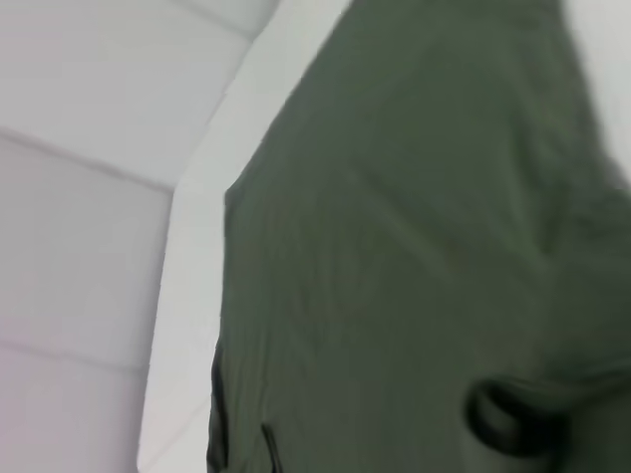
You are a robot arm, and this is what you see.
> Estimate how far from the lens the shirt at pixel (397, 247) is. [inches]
That's 16.8 inches.
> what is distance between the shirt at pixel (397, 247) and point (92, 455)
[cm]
About 76.0 centimetres.
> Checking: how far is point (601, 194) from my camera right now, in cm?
Around 27.3 centimetres.
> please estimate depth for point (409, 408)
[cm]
That's 36.1 centimetres.
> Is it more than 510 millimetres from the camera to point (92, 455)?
Yes.
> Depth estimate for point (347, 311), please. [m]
0.464 metres.
